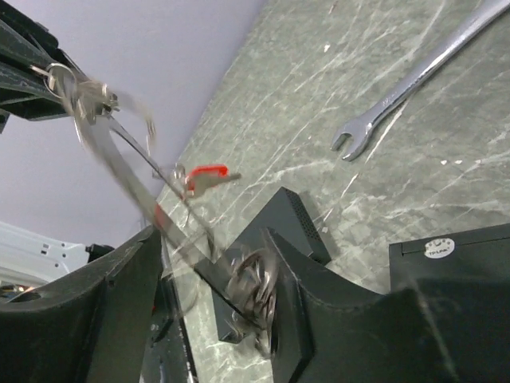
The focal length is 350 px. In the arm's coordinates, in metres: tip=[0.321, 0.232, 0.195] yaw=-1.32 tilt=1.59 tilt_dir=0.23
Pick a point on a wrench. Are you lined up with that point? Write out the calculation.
Wrench: at (357, 129)
Where the gripper would land, going straight down: (439, 325)
Offset right in the image ≈ 0.003 m
Offset up in the image ≈ 0.193 m
Image right, in the arm's axes = (cos(yaw), sin(yaw)) = (cos(-1.32), sin(-1.32)) = (0.248, -0.969)
Image up, in the arm's axes = (-sin(yaw), cos(yaw)) = (0.969, 0.248)
Move = offset right · image right + offset up · image up = 0.003 · (0.248, -0.969) + 0.193 · (0.969, 0.248) = (0.188, 0.045) m
Target = tip + move = (0.321, 0.232) + (0.188, 0.045) = (0.509, 0.277) m
Length of the move = √(0.188² + 0.045²) = 0.193 m
Lined up (within 0.02 m)? 0.193 ≥ 0.02, so no
